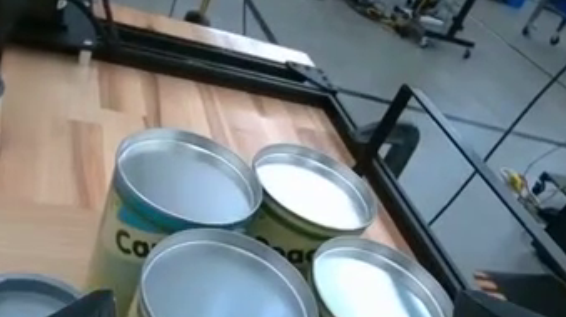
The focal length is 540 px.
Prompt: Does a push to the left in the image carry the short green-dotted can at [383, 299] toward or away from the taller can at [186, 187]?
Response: toward

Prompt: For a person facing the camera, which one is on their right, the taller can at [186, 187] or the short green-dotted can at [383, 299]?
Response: the taller can

